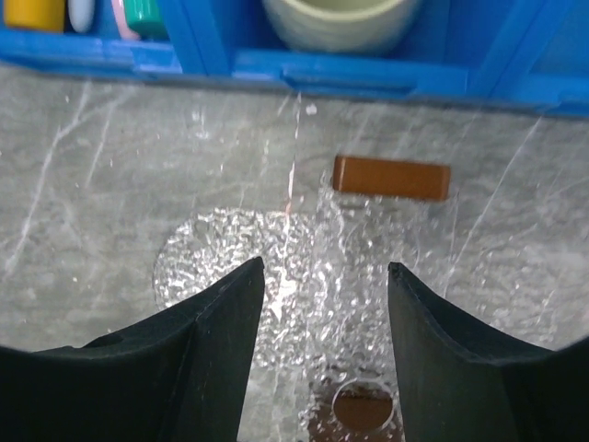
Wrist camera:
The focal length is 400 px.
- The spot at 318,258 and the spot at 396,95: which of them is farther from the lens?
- the spot at 318,258
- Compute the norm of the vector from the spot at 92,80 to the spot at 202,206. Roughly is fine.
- approx. 0.11 m
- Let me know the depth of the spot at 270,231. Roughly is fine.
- approx. 0.29 m
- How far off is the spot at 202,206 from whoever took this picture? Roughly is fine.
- approx. 0.29 m
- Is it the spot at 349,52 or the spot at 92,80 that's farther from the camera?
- the spot at 92,80
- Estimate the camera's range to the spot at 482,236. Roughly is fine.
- approx. 0.27 m
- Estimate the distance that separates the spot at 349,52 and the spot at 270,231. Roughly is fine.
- approx. 0.13 m
